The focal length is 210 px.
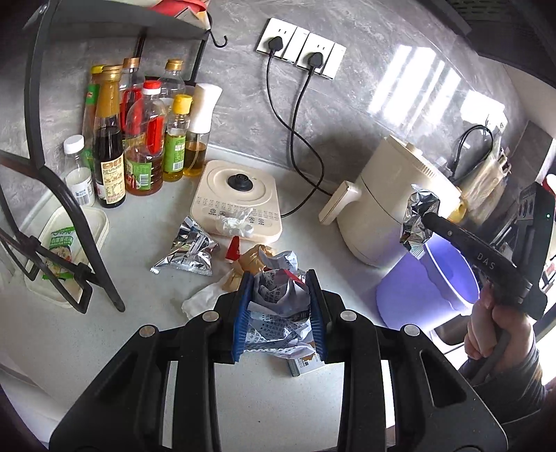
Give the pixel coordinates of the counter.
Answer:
[104, 341]

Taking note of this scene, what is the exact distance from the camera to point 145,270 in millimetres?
260

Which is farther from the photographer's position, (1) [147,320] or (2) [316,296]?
(1) [147,320]

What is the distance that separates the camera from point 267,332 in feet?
0.316

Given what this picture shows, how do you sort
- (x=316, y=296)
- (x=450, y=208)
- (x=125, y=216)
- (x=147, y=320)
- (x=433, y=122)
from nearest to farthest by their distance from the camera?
(x=316, y=296) → (x=147, y=320) → (x=125, y=216) → (x=450, y=208) → (x=433, y=122)

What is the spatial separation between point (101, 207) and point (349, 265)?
505mm

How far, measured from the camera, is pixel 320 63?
1.116ft

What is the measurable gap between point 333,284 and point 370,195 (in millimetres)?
190

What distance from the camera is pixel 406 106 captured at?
1.345ft

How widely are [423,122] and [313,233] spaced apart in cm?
43.0

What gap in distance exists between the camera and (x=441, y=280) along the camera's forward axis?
0.759 feet

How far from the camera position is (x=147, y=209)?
338 millimetres

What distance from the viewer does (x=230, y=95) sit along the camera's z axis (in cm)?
40.1

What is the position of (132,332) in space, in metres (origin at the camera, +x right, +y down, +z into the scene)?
(-0.178, 0.134, 0.192)

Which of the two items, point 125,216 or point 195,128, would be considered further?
point 195,128

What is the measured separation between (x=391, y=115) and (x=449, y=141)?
0.786 ft

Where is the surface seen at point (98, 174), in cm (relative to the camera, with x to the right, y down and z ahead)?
(-29.1, -7.8, 25.0)

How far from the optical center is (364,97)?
405 mm
